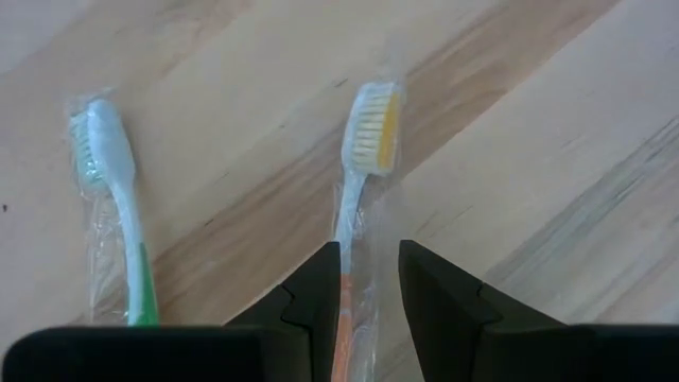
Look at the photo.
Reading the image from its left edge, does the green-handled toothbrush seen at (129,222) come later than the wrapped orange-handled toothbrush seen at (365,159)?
no

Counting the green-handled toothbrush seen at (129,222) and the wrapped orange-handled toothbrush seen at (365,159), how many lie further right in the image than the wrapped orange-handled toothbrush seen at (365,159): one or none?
none

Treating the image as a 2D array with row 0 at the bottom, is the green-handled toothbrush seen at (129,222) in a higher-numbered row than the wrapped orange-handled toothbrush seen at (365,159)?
no

